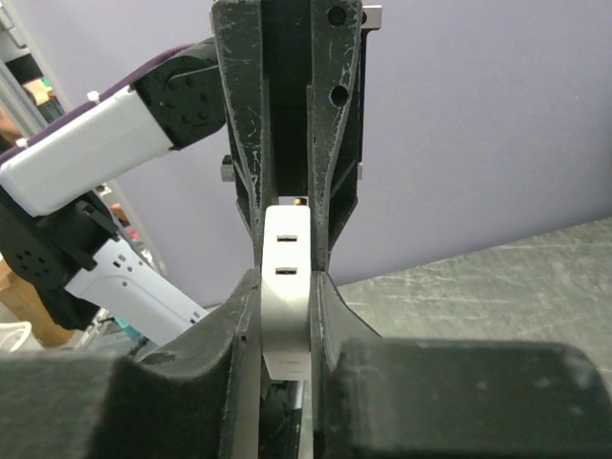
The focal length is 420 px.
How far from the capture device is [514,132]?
0.624m

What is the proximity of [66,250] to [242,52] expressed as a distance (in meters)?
0.310

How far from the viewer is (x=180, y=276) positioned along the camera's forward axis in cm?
83.2

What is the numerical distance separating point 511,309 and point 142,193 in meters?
0.624

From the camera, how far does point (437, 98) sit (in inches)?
23.84

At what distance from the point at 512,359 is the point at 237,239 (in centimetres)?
75.5

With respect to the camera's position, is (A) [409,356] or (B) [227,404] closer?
(A) [409,356]

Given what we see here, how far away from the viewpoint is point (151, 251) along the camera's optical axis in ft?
2.518

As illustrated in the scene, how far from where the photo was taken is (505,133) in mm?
627

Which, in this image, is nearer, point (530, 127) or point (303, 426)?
point (303, 426)

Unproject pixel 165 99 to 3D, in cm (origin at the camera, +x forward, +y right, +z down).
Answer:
(29.5, -10.0, -9.2)

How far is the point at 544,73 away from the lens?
1.890ft

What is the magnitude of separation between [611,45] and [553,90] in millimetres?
84

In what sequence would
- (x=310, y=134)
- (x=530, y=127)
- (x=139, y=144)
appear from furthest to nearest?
(x=530, y=127) > (x=139, y=144) > (x=310, y=134)

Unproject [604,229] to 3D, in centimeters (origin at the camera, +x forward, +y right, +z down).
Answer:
(64.2, 46.8, 0.1)

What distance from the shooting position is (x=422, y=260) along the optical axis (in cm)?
76.2

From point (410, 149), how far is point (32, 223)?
0.511m

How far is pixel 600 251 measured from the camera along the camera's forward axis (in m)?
0.612

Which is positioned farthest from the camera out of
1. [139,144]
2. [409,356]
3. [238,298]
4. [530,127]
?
[530,127]

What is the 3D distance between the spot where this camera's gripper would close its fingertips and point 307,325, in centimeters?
2.3

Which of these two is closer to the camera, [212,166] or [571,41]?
[571,41]

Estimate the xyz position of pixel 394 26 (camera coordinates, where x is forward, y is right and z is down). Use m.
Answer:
(0.558, 0.120, -0.276)

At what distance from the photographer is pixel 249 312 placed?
0.340 feet

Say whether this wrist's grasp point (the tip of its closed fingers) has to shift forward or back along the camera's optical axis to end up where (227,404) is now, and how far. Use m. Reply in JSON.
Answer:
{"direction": "back", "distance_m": 0.078}

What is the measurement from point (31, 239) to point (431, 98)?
1.749ft

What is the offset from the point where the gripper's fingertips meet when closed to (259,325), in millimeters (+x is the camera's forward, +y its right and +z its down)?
(-27, -9, 10)

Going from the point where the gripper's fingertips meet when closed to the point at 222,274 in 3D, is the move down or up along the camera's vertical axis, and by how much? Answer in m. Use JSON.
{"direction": "down", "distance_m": 0.072}
